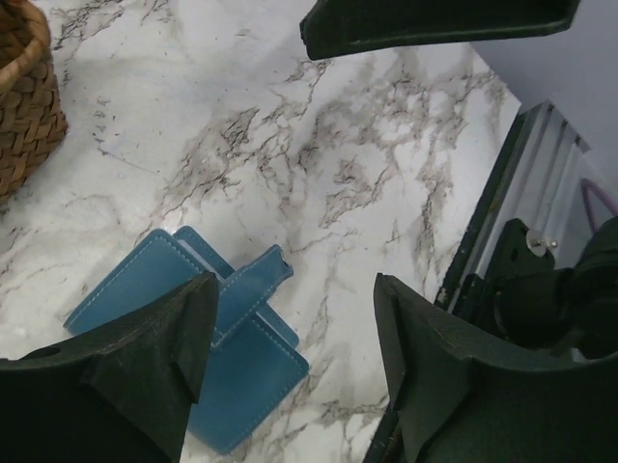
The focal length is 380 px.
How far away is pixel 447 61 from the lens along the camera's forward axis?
418mm

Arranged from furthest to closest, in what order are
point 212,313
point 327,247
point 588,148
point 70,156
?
point 588,148, point 327,247, point 70,156, point 212,313

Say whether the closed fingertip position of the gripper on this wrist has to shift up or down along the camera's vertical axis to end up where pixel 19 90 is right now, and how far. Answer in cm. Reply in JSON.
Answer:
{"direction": "up", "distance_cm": 7.8}

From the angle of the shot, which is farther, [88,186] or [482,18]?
[88,186]

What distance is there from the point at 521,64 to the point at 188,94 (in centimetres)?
41.8

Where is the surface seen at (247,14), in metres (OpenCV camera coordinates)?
(-0.052, -0.179, 0.302)

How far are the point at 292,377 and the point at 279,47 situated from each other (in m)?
0.254

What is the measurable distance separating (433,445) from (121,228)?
0.645 feet

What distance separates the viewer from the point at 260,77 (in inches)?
11.45

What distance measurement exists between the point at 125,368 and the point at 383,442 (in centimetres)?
23.0

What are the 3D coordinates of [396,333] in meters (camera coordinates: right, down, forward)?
(0.027, 0.031, 0.121)

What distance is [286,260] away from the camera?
0.850 feet

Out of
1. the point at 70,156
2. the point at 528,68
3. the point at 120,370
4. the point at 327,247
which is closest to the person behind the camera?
the point at 120,370

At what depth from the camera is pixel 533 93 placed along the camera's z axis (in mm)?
481

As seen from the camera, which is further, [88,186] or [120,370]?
[88,186]

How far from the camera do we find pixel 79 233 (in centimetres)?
20.5

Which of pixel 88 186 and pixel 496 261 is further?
pixel 496 261

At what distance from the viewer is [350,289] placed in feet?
0.909

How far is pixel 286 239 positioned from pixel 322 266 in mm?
33

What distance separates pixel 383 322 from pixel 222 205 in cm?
14.6

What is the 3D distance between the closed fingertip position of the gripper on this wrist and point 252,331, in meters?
0.056

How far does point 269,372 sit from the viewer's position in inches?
7.65

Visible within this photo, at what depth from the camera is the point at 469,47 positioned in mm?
448

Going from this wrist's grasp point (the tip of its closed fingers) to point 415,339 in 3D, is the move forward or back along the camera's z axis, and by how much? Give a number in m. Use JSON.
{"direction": "back", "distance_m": 0.051}

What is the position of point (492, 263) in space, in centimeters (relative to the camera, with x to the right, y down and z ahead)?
(17.1, 2.6, 35.6)

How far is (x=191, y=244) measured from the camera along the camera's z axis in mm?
227

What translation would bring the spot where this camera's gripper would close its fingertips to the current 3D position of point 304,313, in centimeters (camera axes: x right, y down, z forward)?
(0.2, 3.4, 10.6)
